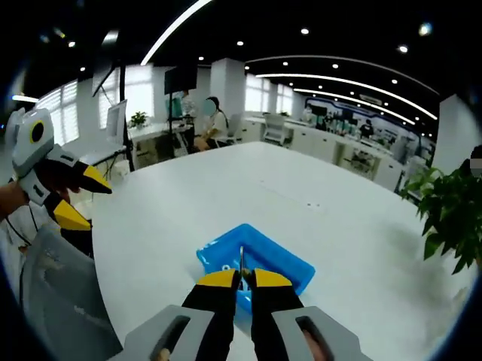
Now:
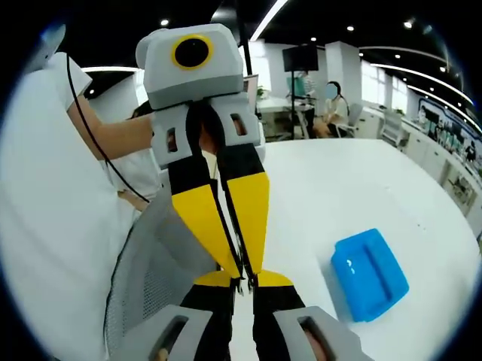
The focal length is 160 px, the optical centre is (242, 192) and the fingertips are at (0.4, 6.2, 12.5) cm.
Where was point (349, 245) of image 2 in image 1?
[220, 247]
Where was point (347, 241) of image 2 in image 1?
[213, 243]
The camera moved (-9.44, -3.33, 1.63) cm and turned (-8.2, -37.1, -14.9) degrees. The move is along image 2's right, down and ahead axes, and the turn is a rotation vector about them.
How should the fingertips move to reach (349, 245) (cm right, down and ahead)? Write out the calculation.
In image 1: (220, 247)
Lens distortion: too large to triangulate
Depth by eye ≈ 25.8 cm
Right of the camera ≈ 21.4 cm
Down from the camera ≈ 10.8 cm
Offset = (right, down, depth) - fingertips = (21.4, 10.8, 25.8) - (0.4, 6.2, 12.5) = (21.0, 4.6, 13.3) cm
Between the fingers? no
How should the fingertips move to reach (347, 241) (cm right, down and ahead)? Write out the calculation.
In image 1: (213, 243)
Lens distortion: too large to triangulate
Depth by eye ≈ 24.8 cm
Right of the camera ≈ 20.0 cm
Down from the camera ≈ 9.3 cm
Offset = (right, down, depth) - fingertips = (20.0, 9.3, 24.8) - (0.4, 6.2, 12.5) = (19.6, 3.1, 12.3) cm
Between the fingers? no
